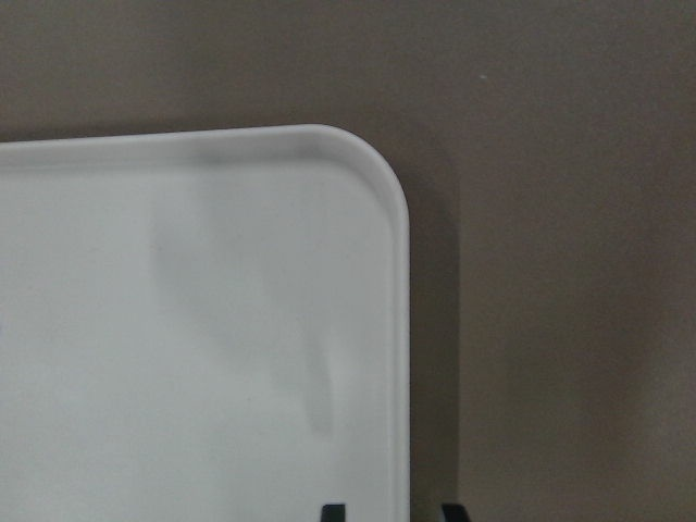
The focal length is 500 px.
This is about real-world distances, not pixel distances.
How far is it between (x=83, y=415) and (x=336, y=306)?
0.12 metres

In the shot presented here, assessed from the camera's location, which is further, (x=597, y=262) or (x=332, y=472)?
(x=332, y=472)

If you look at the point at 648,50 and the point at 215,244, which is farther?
the point at 215,244

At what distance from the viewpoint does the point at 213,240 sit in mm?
200

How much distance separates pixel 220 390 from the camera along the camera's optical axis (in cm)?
20.4

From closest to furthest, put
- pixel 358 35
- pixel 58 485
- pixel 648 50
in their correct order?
pixel 648 50 → pixel 358 35 → pixel 58 485

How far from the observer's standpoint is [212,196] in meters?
0.20

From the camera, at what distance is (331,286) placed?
0.19 m

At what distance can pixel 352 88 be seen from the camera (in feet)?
0.59

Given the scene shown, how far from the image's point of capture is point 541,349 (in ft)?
0.58

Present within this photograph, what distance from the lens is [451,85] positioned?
17.3cm

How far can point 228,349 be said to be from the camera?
202 mm

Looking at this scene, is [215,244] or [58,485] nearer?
[215,244]

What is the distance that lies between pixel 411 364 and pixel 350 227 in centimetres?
5.6

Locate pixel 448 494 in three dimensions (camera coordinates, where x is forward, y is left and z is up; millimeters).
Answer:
(189, -37, -88)

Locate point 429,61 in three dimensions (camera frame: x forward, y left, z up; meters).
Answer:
(0.174, -0.028, 0.068)

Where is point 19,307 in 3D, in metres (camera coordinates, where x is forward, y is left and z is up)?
(0.221, 0.145, -0.021)

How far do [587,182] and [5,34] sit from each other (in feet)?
0.80

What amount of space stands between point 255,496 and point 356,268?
0.10 m

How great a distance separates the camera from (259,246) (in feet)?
0.64

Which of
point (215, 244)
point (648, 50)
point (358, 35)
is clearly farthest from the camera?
point (215, 244)

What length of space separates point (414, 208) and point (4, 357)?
7.61 inches

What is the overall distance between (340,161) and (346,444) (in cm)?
10.8
